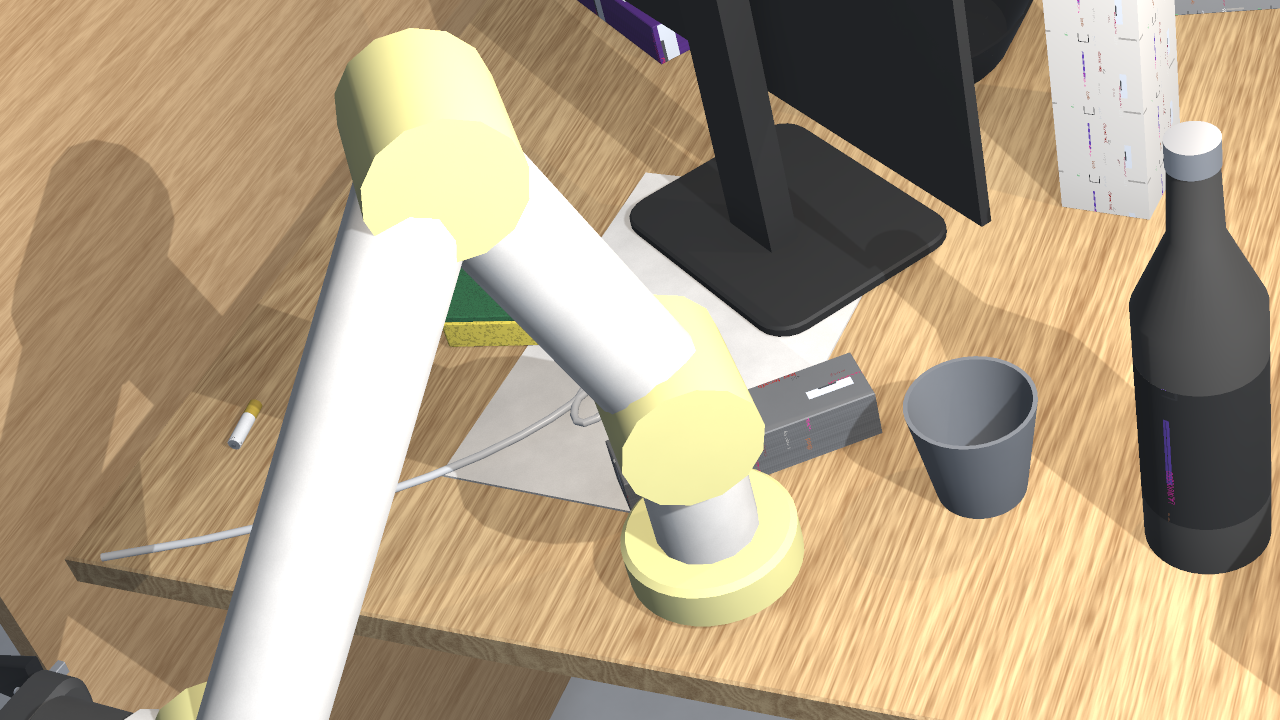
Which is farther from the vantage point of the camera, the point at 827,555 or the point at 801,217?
the point at 801,217

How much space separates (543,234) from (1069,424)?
0.438m

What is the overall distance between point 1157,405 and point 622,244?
1.801 ft

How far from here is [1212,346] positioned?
3.572ft

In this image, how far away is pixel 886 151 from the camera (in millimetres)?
1327

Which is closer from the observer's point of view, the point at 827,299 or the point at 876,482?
the point at 876,482

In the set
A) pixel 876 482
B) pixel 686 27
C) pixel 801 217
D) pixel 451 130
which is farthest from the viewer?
pixel 801 217

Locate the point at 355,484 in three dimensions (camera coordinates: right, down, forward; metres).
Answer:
(-0.147, 0.064, 1.027)

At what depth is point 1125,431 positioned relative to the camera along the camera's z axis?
4.308ft

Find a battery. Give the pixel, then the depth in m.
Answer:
[245, 424], 1.498 m

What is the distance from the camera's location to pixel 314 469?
1024 millimetres

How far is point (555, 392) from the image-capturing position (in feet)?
4.792

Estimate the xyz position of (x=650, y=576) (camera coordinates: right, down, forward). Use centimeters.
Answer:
(0.7, 13.6, 125.7)

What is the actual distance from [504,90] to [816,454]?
58.1 cm

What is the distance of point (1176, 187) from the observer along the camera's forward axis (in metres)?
1.052

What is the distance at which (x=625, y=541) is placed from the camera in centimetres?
128.4

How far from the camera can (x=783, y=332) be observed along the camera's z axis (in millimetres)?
1447

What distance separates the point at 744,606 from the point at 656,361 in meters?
0.193

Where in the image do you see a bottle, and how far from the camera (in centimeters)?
(1202,374), 110.3 centimeters
